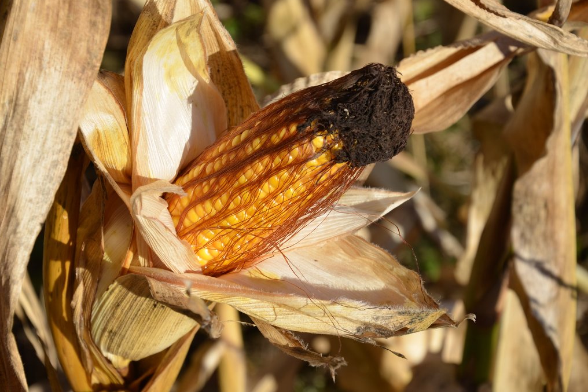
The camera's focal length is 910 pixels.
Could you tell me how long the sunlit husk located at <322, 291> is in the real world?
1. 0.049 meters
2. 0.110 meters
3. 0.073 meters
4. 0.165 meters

4. 0.165 meters

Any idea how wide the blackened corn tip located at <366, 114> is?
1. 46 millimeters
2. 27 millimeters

1. 46 millimeters

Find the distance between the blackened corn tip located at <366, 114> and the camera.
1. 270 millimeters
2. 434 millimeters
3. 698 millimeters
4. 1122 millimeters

2. 434 millimeters

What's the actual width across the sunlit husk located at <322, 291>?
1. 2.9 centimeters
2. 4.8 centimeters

2. 4.8 centimeters

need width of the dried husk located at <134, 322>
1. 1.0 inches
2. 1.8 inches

2. 1.8 inches

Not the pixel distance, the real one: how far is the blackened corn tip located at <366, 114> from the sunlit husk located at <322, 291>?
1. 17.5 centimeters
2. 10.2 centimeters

2. 10.2 centimeters

